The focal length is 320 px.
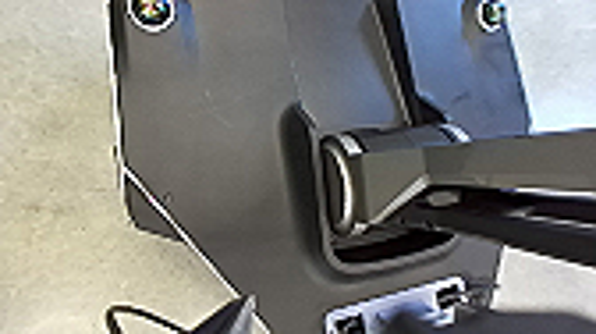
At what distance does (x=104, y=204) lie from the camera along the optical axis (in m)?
0.643

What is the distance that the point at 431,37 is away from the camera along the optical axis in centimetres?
52.4

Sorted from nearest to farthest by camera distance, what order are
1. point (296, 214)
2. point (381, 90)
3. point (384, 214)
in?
point (384, 214) → point (296, 214) → point (381, 90)

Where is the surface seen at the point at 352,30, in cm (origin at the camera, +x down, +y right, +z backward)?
(-22.5, 9.1, -52.9)

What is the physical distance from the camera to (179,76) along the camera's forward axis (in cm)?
40.0

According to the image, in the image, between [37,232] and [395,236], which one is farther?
[37,232]

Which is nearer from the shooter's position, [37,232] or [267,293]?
[267,293]

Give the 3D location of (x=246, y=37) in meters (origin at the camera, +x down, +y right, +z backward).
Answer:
(-0.173, -0.069, -0.430)

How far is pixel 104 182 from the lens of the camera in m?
0.641

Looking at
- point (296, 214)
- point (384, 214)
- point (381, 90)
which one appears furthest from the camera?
point (381, 90)

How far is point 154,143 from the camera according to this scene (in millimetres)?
382

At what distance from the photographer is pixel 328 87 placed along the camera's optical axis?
48.9cm

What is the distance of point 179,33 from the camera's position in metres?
0.405

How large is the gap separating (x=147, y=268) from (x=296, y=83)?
0.499 meters

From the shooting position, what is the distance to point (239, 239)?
0.387 meters

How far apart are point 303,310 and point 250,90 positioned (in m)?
0.287

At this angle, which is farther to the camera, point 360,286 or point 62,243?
point 62,243

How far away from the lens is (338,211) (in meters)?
0.365

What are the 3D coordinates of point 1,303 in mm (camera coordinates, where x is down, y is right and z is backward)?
(255, -552, -599)

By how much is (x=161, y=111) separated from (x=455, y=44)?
1.556ft

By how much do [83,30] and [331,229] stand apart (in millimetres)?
633

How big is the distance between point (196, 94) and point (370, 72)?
10.82 inches

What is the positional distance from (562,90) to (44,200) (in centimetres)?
143.7
